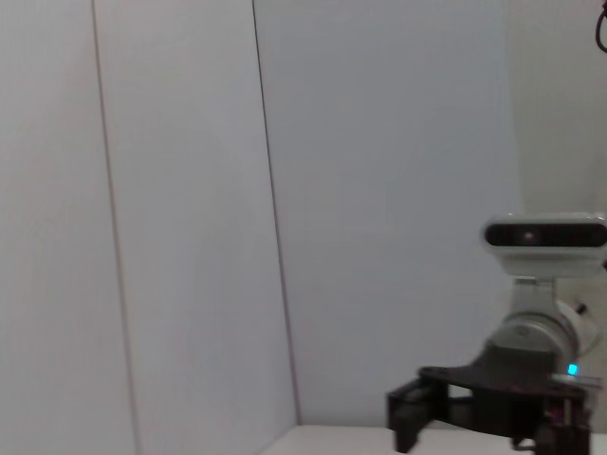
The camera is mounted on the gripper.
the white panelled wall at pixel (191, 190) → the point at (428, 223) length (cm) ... 37.8
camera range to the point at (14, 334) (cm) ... 46.9
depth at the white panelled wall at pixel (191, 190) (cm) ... 74.2
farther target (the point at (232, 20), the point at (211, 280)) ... point at (232, 20)
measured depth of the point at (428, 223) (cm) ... 90.2
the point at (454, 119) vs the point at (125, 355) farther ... point at (454, 119)
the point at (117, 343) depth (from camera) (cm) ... 57.8
